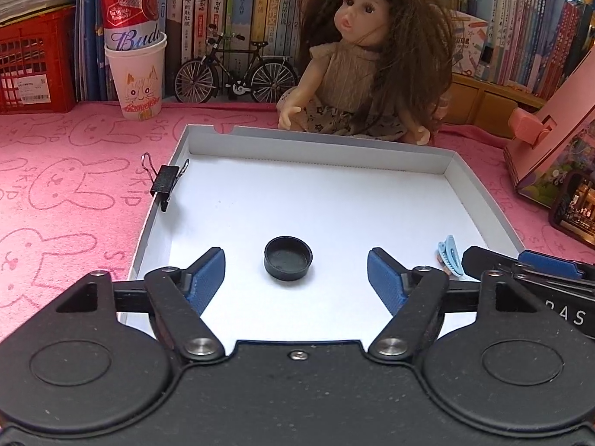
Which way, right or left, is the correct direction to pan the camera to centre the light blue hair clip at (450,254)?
Right
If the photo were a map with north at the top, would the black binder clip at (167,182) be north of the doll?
No
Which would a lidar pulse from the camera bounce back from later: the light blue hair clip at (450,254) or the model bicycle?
The model bicycle
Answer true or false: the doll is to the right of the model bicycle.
True
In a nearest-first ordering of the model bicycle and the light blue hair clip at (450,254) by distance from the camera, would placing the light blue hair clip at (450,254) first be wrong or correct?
Correct
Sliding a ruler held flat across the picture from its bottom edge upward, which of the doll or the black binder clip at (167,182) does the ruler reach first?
The black binder clip
